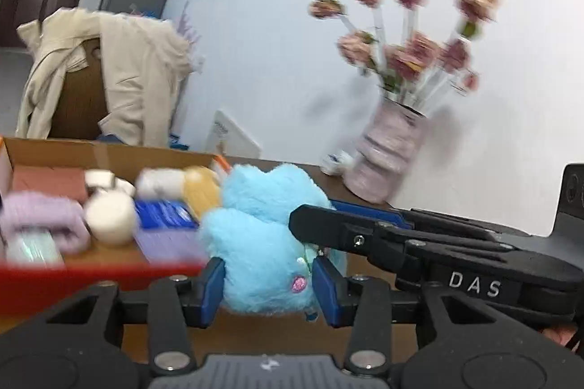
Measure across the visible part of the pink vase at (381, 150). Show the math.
Actual size ≈ 13.4 cm
Edge pixels: (359, 138), (409, 165)
Size in the image = √((409 - 359)² + (165 - 138)²) = 57 px
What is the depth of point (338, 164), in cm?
82.3
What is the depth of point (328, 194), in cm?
73.5
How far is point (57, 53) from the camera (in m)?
0.79
